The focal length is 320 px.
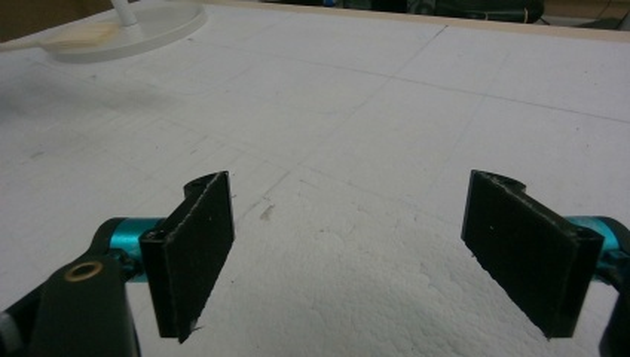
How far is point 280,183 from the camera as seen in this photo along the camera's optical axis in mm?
181

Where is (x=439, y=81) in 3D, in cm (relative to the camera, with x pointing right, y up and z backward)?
(9.6, 7.4, -24.7)

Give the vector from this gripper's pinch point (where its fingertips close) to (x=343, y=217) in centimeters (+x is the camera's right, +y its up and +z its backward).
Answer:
(0.5, -1.3, -4.3)

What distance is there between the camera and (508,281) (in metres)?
0.08

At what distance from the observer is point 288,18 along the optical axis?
420 millimetres

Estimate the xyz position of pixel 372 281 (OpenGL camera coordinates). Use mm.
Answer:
(23, -42, -129)

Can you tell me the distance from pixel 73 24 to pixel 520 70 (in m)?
0.66

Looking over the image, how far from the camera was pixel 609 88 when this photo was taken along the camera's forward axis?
0.693 feet

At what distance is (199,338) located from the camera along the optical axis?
0.394 ft

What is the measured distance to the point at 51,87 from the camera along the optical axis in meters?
0.34

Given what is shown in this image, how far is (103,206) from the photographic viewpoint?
0.606 feet

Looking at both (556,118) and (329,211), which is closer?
(329,211)

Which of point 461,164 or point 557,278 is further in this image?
point 461,164

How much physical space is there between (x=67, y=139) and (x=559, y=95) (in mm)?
357

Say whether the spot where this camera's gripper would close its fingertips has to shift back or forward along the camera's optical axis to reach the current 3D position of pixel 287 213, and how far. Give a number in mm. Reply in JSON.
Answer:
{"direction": "forward", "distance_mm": 50}

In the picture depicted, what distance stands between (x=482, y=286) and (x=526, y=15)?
1.07 meters

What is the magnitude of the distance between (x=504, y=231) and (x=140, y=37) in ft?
1.48

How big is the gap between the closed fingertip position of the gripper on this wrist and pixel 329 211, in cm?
4.9

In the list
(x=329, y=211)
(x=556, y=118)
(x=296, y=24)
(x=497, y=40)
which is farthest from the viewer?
(x=296, y=24)

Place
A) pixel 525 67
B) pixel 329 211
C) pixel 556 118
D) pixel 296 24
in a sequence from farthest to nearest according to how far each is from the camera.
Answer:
pixel 296 24 → pixel 525 67 → pixel 556 118 → pixel 329 211

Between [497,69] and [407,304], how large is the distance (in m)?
0.21

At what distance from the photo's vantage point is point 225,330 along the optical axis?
0.12 m

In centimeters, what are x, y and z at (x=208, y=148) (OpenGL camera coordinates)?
(-7.1, 2.0, -21.6)

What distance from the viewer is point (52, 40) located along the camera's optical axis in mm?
445

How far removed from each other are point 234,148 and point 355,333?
14.0 cm

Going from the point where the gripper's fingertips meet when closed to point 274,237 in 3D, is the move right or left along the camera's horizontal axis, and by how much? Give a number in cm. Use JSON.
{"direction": "left", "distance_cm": 2.8}
